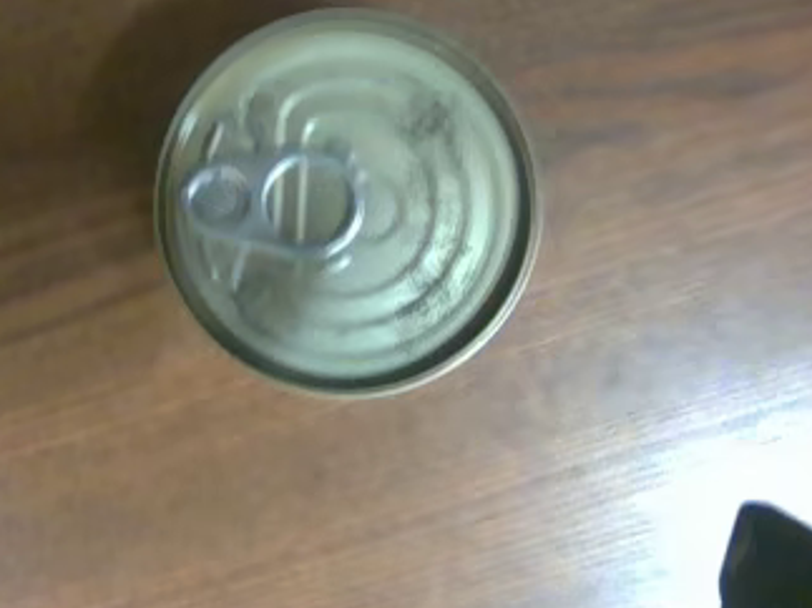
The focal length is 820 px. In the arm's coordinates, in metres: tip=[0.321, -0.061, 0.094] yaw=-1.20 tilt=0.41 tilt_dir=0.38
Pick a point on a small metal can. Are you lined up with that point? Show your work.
Small metal can: pixel (345, 164)
Where the gripper would land: (310, 406)
Gap right in the image ≈ 0.007 m
Gap up in the image ≈ 0.050 m
Image right, in the arm's axes = (cos(yaw), sin(yaw)) = (cos(-1.20), sin(-1.20)) = (0.362, -0.932)
Image up, in the arm's axes = (-sin(yaw), cos(yaw)) = (0.932, 0.362)
Move = gap right × image right + gap up × image up = 0.007 × (0.362, -0.932) + 0.050 × (0.932, 0.362) = (0.049, 0.012) m
Target = tip + move = (0.321, -0.061) + (0.049, 0.012) = (0.370, -0.049) m
Length of the move = √(0.049² + 0.012²) = 0.050 m
Lined up (within 0.02 m)? 0.050 ≥ 0.02, so no
